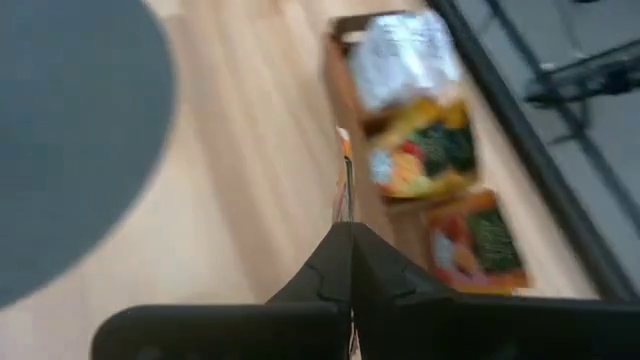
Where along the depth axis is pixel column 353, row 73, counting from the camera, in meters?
0.285 meters.

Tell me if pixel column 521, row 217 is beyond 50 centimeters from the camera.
No

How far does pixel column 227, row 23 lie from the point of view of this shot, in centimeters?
Approximately 33.1 centimeters.

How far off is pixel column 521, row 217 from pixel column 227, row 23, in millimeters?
My estimate is 341 millimeters.

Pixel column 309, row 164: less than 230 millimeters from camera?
No

